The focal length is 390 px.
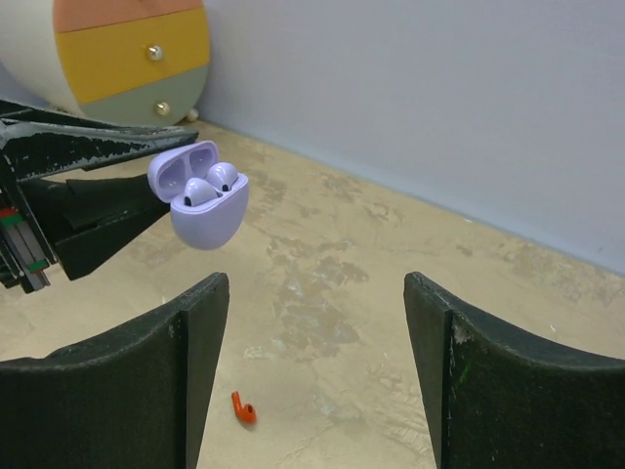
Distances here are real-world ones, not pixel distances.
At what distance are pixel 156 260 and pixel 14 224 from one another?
0.287 meters

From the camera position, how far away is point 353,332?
1.309 feet

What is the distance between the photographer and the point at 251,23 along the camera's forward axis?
55.4 centimetres

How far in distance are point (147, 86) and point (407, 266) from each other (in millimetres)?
428

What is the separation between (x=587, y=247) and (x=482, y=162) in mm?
193

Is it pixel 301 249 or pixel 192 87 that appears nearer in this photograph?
pixel 301 249

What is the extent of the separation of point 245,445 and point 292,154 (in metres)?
0.436

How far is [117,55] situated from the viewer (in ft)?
1.554

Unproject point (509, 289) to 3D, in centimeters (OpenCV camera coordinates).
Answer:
(23.6, 6.2, 47.2)

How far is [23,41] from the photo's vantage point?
0.449m

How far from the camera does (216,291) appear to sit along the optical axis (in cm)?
13.1

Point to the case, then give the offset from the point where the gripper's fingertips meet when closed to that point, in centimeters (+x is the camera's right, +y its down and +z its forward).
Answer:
(207, 214), offset (-5.0, -2.7, 2.8)

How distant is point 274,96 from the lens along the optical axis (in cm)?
61.0

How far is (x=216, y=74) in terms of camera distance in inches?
24.92

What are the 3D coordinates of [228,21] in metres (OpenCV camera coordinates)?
(-0.136, -0.325, 0.567)

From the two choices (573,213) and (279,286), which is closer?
(279,286)

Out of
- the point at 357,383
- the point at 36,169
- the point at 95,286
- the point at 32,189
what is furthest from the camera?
the point at 95,286

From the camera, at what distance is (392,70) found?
1.670ft
